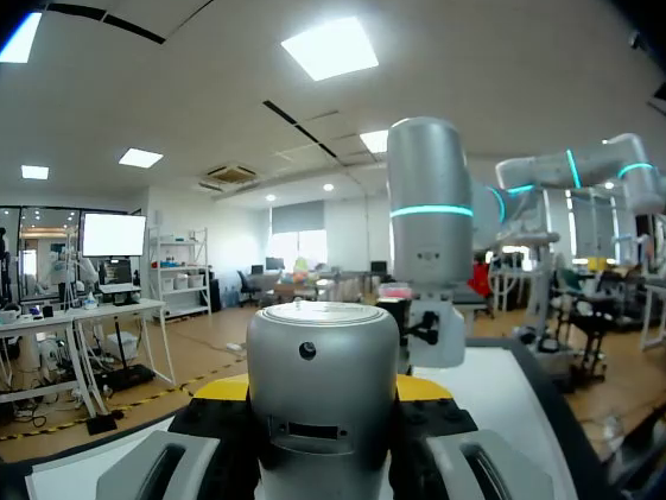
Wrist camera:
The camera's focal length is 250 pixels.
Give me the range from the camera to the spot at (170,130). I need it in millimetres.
I'd say 2286 mm.
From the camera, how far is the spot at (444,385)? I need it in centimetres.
42.7 cm or so.
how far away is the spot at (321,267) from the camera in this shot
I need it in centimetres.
The camera is 555.3 cm from the spot at (321,267).
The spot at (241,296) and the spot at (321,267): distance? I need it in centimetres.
208.1 cm or so.
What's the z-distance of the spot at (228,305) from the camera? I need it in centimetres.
Approximately 535.7 cm.
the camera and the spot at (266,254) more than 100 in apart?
yes
